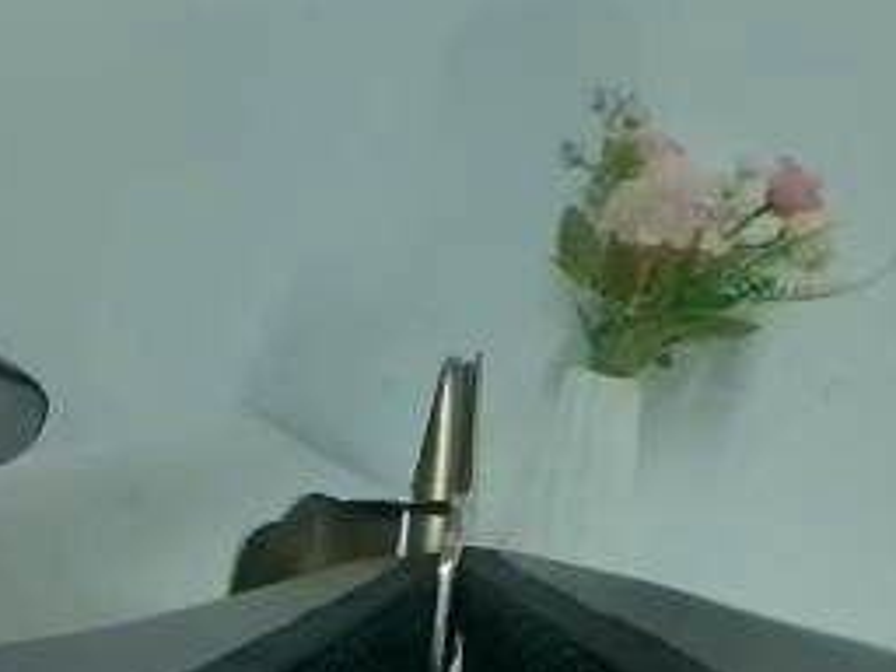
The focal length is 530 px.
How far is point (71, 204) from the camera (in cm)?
86.5
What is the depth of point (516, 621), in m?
0.086
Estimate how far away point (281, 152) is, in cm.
64.4
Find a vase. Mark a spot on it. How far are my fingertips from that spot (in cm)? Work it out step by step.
Where the fingertips would meet: pixel (430, 540), depth ≈ 10.7 cm
Vase: pixel (572, 516), depth ≈ 30.3 cm
Ahead = object depth − fingertip depth = 30.3 − 10.7 = 19.6 cm
Right of the fingertips ≈ 7.3 cm
Down from the fingertips ≈ 8.3 cm
Total distance = √(ahead² + right² + down²) = √(19.6² + 7.3² + 8.3²) = 22.5 cm
